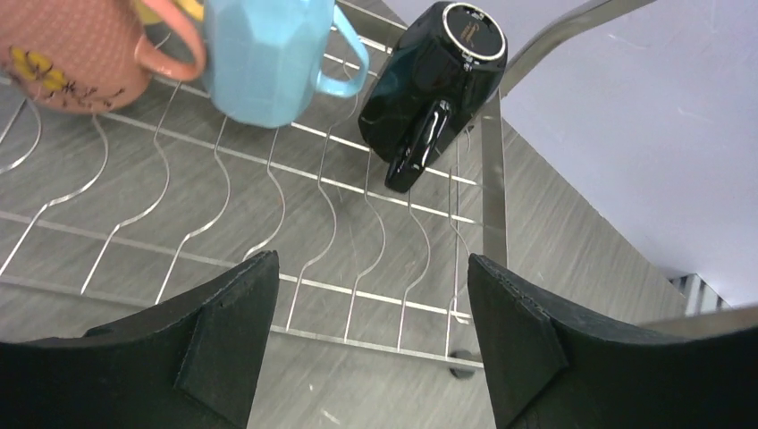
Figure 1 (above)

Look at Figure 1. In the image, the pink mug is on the left.
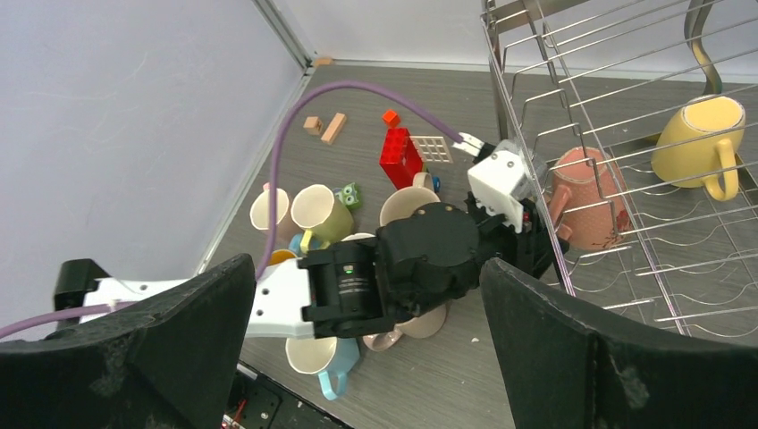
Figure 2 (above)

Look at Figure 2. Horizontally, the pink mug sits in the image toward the right.
